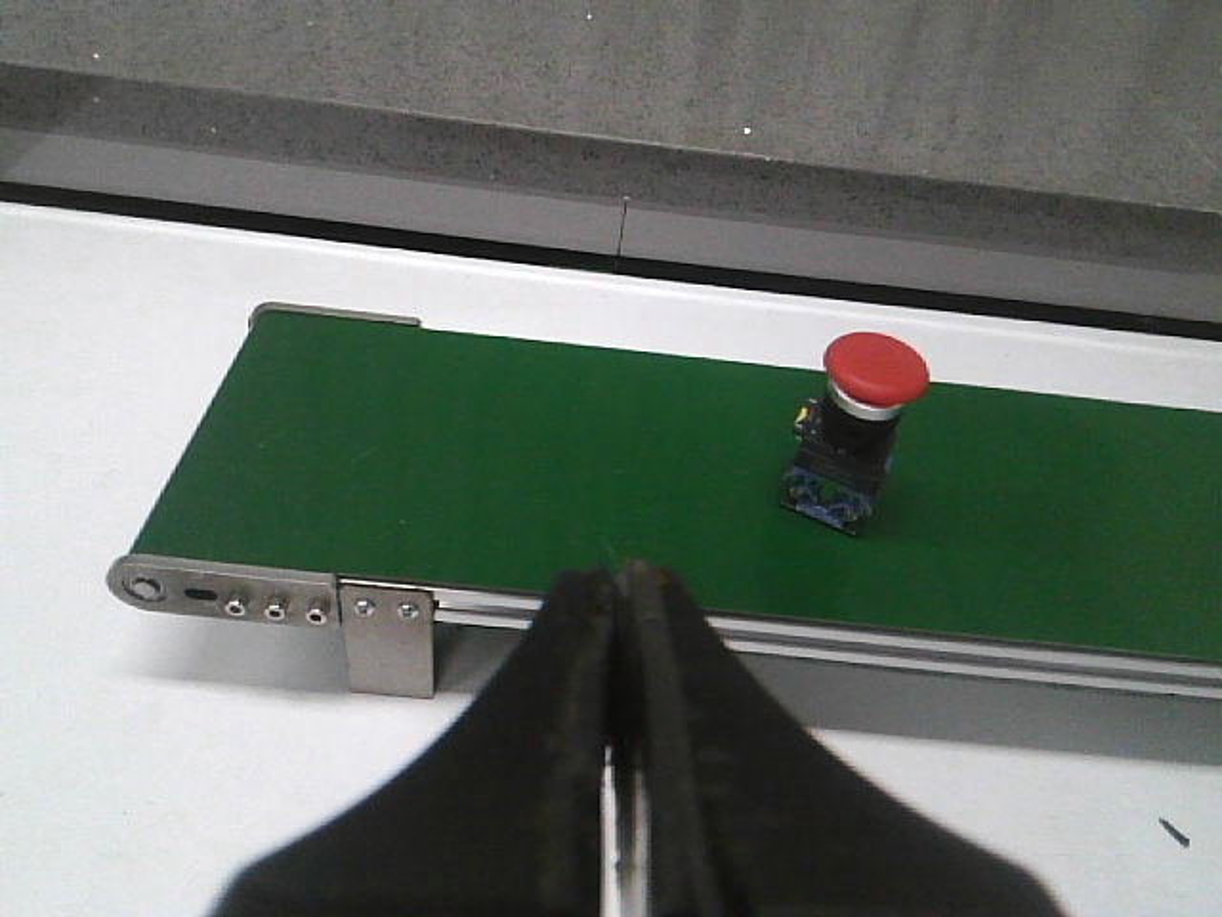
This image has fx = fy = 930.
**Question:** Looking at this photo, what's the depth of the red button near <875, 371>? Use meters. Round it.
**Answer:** about 0.34 meters

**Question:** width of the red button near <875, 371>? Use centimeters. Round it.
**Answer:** about 4 centimeters

